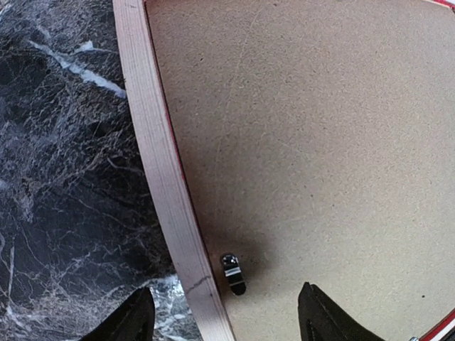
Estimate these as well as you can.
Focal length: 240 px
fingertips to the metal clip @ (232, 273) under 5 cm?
yes
